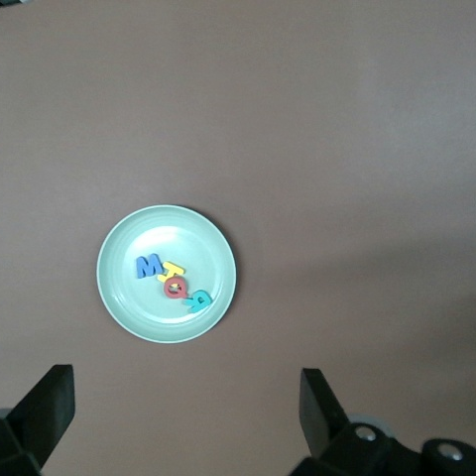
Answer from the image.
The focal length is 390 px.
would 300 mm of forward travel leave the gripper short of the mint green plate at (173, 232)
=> Yes
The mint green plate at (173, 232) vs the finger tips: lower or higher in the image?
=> Higher
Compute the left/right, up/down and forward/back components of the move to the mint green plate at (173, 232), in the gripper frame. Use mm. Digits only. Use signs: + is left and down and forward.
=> (+48, -41, +401)
